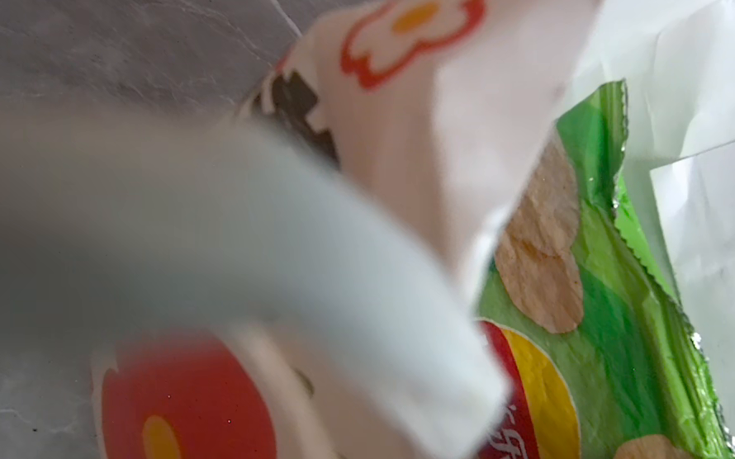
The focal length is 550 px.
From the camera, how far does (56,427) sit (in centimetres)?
28.4

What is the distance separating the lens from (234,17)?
404 mm

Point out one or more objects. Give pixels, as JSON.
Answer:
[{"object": "green chips bag", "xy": [610, 441]}]

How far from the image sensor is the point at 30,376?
11.39 inches

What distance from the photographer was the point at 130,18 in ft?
1.239

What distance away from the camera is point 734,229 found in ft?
0.512

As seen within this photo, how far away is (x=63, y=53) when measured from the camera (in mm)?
355

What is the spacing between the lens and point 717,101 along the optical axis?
0.154 metres

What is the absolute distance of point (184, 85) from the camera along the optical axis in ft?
1.224
